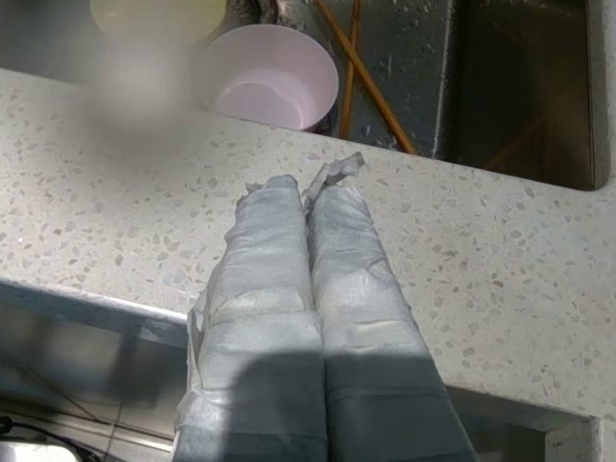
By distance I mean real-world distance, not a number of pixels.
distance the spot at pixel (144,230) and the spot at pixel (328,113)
~33.1 cm
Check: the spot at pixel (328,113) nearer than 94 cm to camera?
yes
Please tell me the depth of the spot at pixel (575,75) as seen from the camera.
~32.7 cm
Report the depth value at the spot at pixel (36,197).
~23.2 cm
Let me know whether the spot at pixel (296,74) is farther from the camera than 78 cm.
no
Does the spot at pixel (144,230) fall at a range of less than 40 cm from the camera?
yes
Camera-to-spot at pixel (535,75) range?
~38.2 cm
